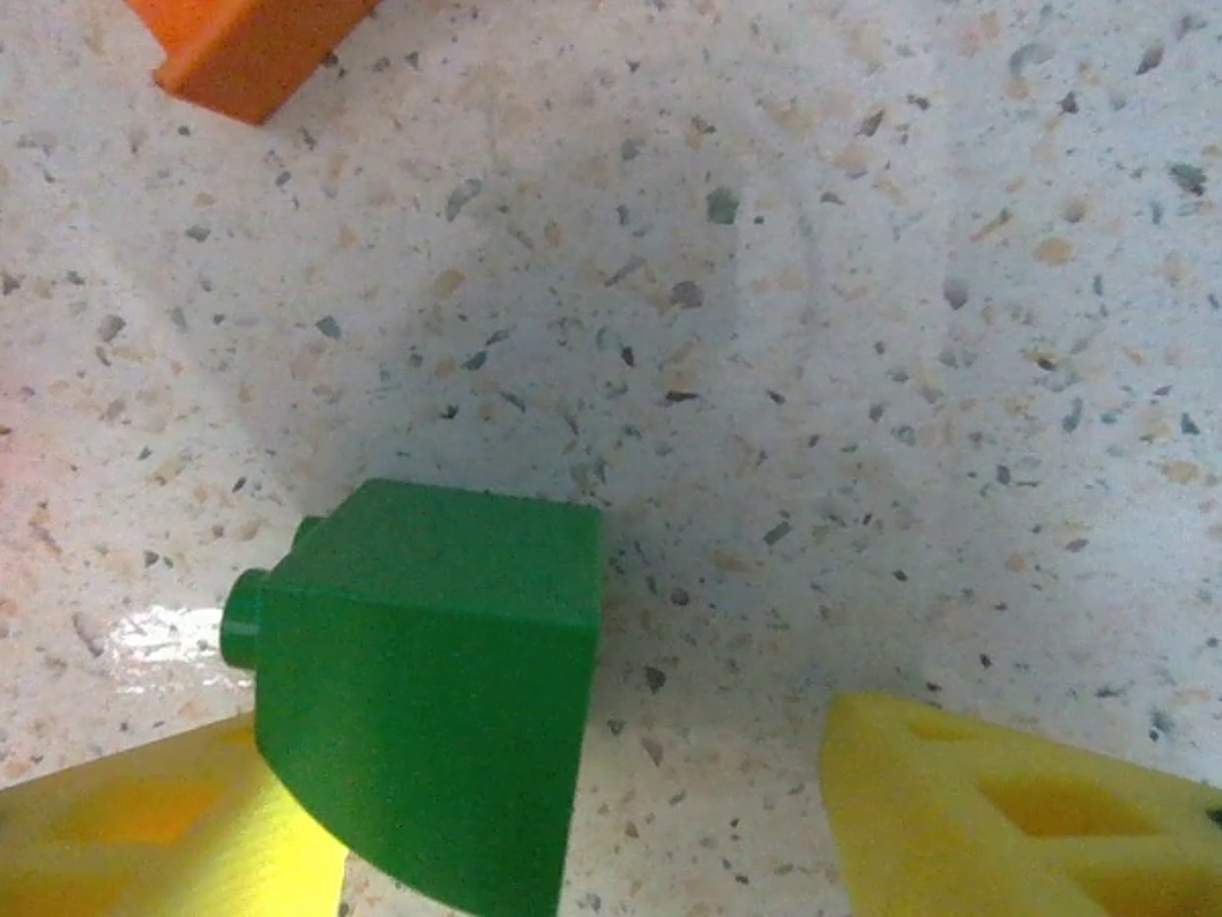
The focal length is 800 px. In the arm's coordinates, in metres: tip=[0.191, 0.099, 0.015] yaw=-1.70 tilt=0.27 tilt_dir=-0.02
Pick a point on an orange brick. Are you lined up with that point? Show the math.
Orange brick: pixel (259, 1)
Going straight down, the gripper lands at: (589, 732)
Error right in the image ≈ -0.027 m
Error up in the image ≈ 0.076 m
Image right, in the arm's axes = (cos(yaw), sin(yaw)) = (cos(-1.70), sin(-1.70)) = (-0.129, -0.992)
Image up, in the arm's axes = (-sin(yaw), cos(yaw)) = (0.992, -0.129)
Move = error right * image right + error up * image up = -0.027 * (-0.129, -0.992) + 0.076 * (0.992, -0.129) = (0.079, 0.017) m
New position = tip + move = (0.191, 0.099) + (0.079, 0.017) = (0.270, 0.116) m
Length of the move = sqrt(0.079^2 + 0.017^2) = 0.081 m
Lined up (within 0.02 m)? 0.081 >= 0.02, so no
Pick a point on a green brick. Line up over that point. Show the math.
Green brick: pixel (432, 714)
Going straight down, the gripper lands at: (589, 732)
Error right in the image ≈ -0.013 m
Error up in the image ≈ 0.014 m
Image right, in the arm's axes = (cos(yaw), sin(yaw)) = (cos(-1.70), sin(-1.70)) = (-0.129, -0.992)
Image up, in the arm's axes = (-sin(yaw), cos(yaw)) = (0.992, -0.129)
Move = error right * image right + error up * image up = -0.013 * (-0.129, -0.992) + 0.014 * (0.992, -0.129) = (0.016, 0.011) m
New position = tip + move = (0.191, 0.099) + (0.016, 0.011) = (0.207, 0.110) m
Length of the move = sqrt(0.016^2 + 0.011^2) = 0.019 m
Lined up before the move (within 0.02 m)? 0.019 < 0.02, so yes
